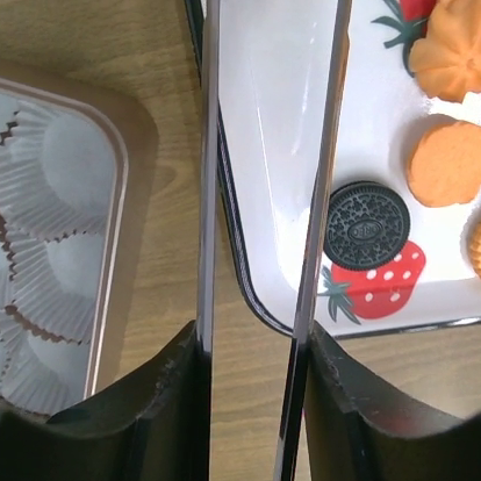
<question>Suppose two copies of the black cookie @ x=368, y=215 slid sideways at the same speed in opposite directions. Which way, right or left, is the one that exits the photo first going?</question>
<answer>Right.</answer>
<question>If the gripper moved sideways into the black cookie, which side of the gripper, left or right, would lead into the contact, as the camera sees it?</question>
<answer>Right.</answer>
